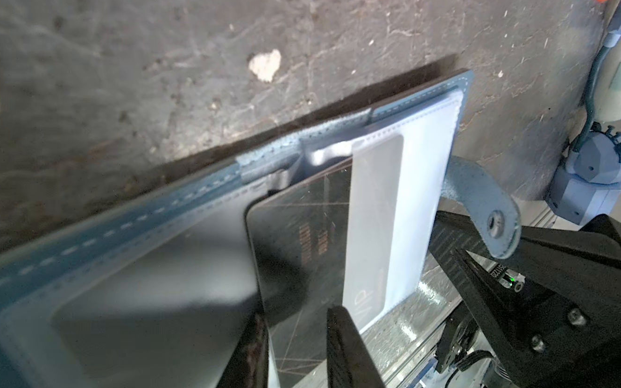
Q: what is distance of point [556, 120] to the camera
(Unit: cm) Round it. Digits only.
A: 29
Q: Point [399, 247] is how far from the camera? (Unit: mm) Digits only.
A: 136
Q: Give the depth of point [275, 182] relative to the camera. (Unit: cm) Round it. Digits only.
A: 8
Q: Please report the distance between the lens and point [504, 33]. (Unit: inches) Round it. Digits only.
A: 6
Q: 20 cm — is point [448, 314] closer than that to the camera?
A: No
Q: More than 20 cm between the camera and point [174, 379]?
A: No
